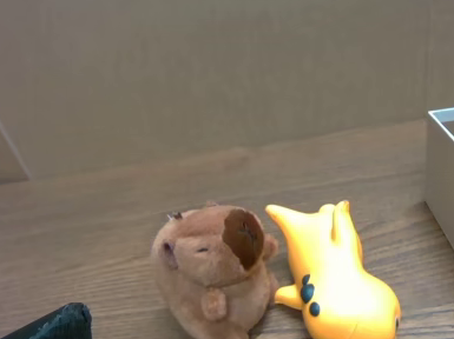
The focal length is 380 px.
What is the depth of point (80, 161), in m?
0.62
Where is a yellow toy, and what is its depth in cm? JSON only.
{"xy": [346, 300], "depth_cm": 23.9}
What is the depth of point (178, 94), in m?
0.57
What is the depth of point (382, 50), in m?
0.55
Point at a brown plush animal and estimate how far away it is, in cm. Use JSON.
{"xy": [212, 250], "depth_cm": 24.7}
